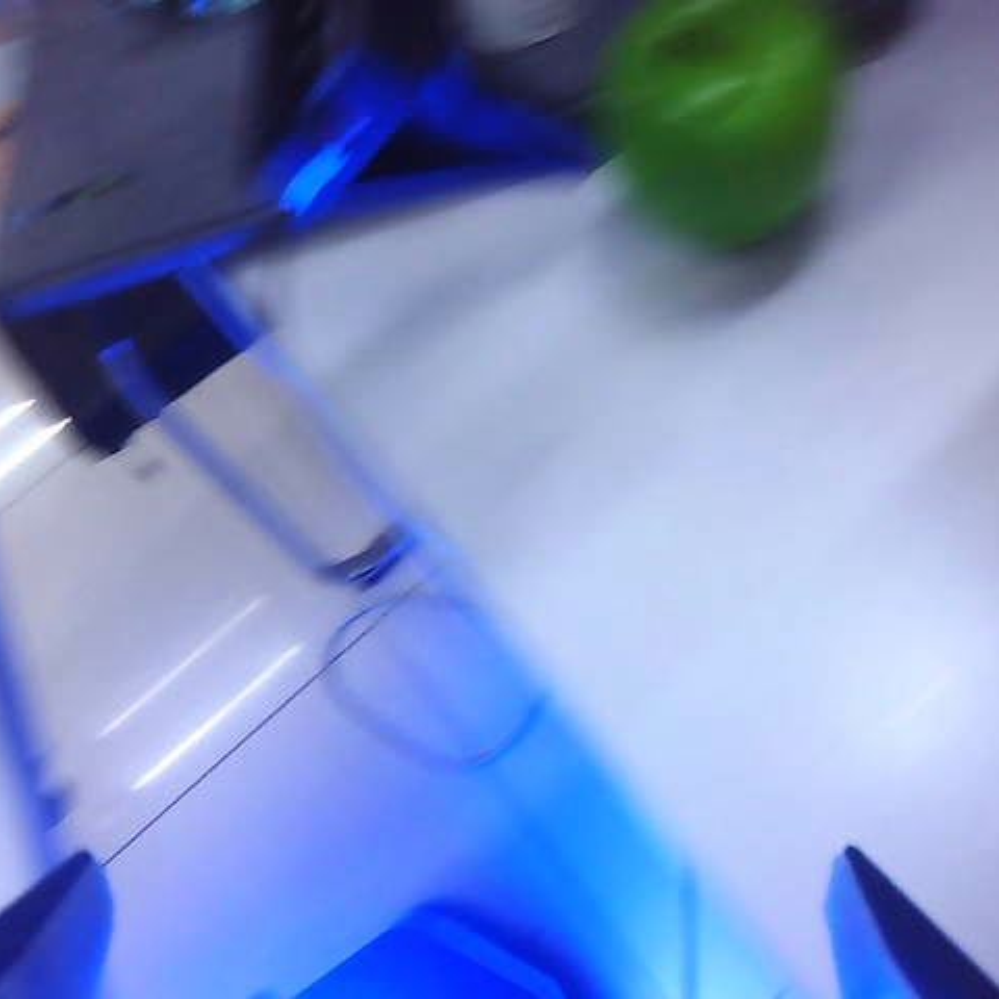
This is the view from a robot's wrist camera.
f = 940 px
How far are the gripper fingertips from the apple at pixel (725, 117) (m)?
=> 0.251
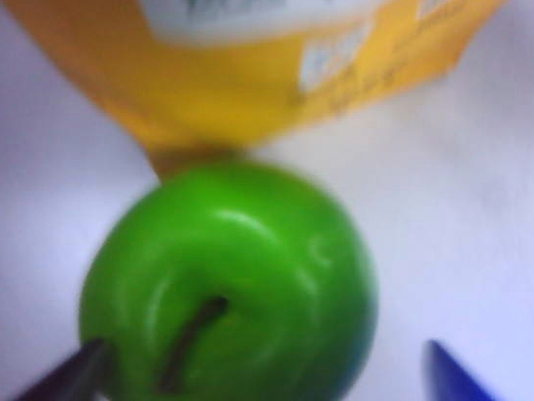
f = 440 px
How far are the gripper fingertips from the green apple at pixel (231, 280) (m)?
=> 0.016
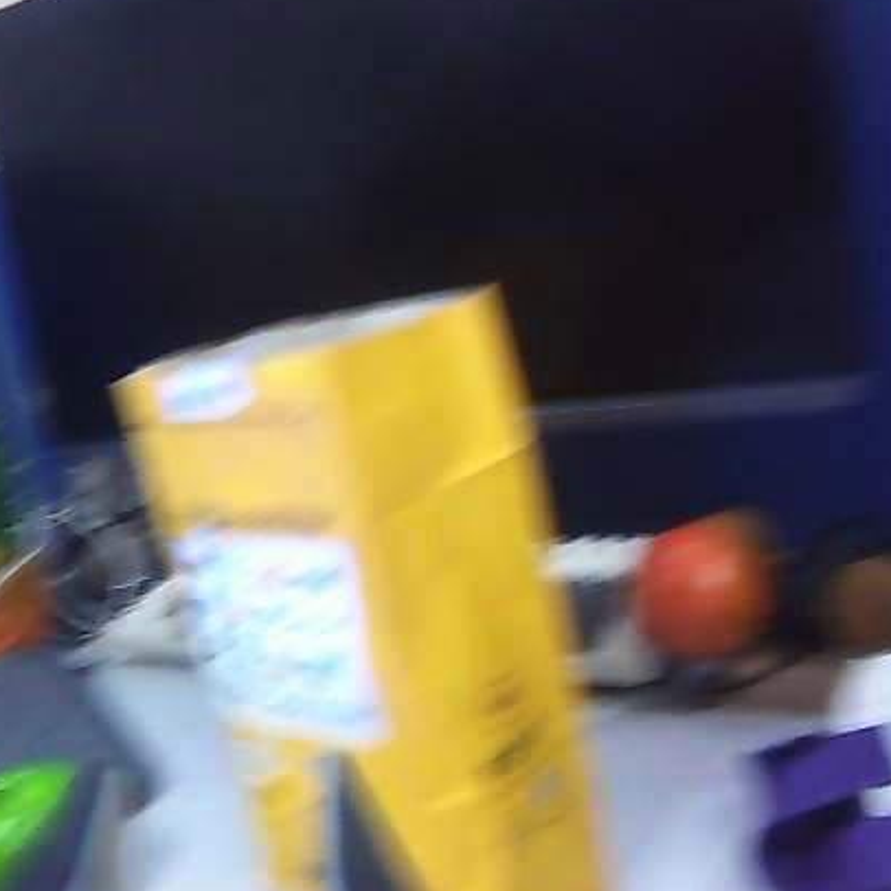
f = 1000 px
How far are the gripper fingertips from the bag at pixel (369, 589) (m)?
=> 0.292
